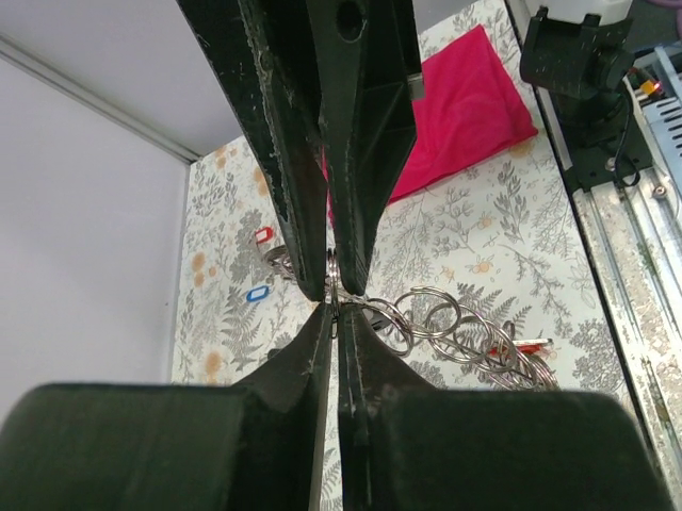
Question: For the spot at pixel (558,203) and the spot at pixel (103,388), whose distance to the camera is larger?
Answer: the spot at pixel (558,203)

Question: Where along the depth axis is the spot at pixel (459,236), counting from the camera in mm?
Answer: ~532 millimetres

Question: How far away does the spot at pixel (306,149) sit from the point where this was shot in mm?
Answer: ~144 millimetres

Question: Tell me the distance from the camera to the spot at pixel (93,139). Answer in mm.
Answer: ~799 millimetres

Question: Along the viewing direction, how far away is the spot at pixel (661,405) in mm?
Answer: ~373 millimetres

